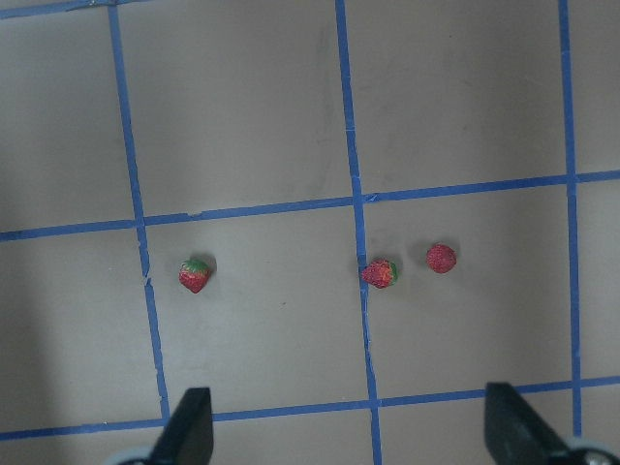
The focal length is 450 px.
| lens-to-spot at pixel (95, 421) distance | 527 millimetres |
| the spot at pixel (149, 304) depth | 509 millimetres |
| the spot at pixel (364, 106) depth value | 482 millimetres |
| the spot at pixel (323, 84) depth from viewpoint | 479 millimetres |
| the spot at pixel (86, 100) z distance from camera | 482 millimetres |
| range to the spot at pixel (32, 89) | 481 millimetres |
| camera range to the spot at pixel (56, 189) | 494 millimetres |
| 3D dist the spot at pixel (95, 421) to the spot at pixel (323, 84) | 466 millimetres |
